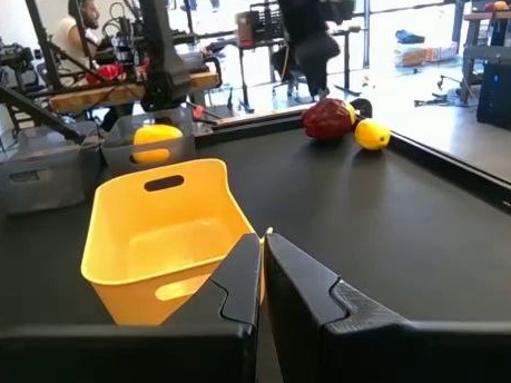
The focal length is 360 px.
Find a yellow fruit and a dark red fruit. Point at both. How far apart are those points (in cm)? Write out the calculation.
Yellow fruit: pixel (373, 134), depth: about 57.2 cm
Dark red fruit: pixel (326, 119), depth: about 62.4 cm
Offset in the image plane: about 7.0 cm
Depth offset = 62.4 - 57.2 = 5.2 cm
Distance = sqrt(offset in the image plane^2 + depth offset^2) = sqrt(7.0^2 + 5.2^2) = 8.7 cm
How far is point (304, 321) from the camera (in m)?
0.067
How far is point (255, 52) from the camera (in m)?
3.518
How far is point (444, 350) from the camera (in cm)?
3.4
